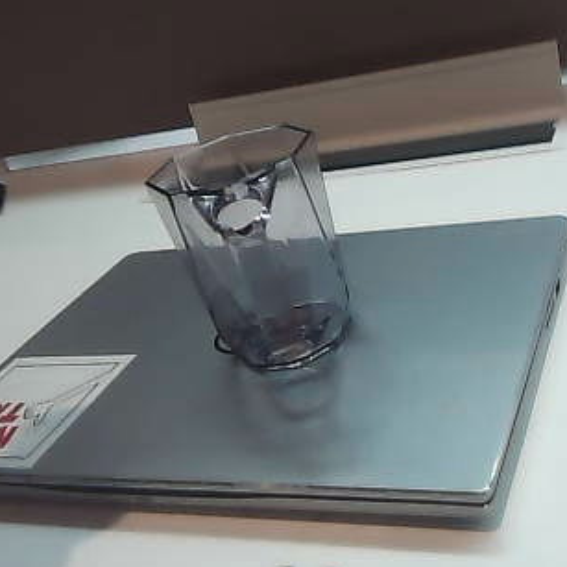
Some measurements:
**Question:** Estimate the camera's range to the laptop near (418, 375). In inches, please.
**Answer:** Estimated at 15.2 in.

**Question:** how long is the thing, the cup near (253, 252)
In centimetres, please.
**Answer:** I'd say 12.5 cm.

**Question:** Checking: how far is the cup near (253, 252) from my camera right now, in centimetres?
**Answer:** Somewhere near 38.2 cm.

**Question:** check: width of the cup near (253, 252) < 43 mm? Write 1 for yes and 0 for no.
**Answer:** 0

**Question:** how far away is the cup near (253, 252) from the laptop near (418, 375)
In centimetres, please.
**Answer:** Roughly 9.4 cm in a straight line.

